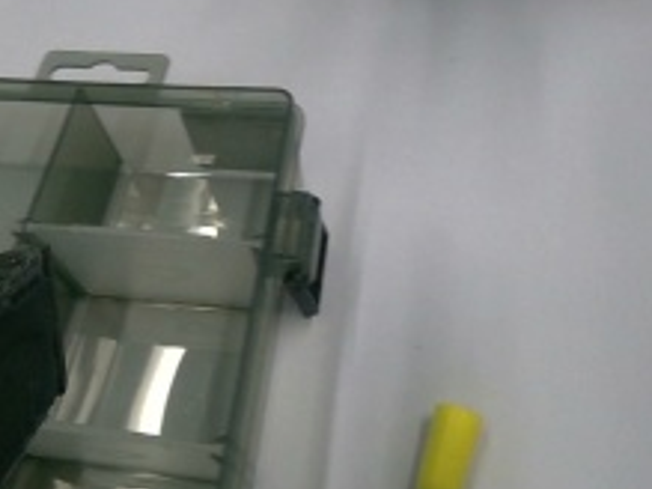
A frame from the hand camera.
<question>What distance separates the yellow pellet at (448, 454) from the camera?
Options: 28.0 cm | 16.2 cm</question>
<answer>16.2 cm</answer>
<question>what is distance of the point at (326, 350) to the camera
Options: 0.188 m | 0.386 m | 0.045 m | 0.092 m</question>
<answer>0.188 m</answer>
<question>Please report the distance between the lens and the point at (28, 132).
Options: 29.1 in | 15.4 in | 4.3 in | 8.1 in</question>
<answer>8.1 in</answer>
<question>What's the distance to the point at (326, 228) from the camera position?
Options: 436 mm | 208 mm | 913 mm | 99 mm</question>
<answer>208 mm</answer>
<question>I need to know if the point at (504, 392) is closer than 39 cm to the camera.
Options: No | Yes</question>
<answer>Yes</answer>
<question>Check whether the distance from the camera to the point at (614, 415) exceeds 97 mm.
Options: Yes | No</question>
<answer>Yes</answer>
